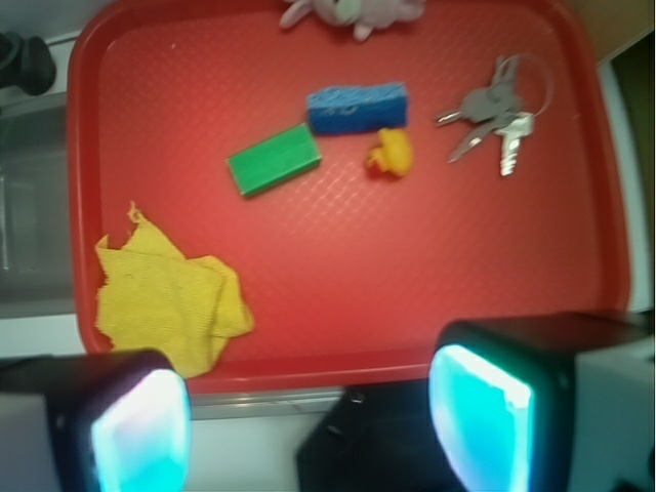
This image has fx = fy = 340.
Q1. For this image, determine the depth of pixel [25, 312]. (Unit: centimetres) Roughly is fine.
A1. 25 cm

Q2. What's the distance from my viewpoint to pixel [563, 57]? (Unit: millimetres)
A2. 247 mm

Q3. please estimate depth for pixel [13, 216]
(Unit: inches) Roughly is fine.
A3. 10 in

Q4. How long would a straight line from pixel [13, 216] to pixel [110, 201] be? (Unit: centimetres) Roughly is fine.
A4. 9 cm

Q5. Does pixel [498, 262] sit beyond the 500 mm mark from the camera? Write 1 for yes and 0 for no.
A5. 0

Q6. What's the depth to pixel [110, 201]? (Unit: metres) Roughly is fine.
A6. 0.24 m

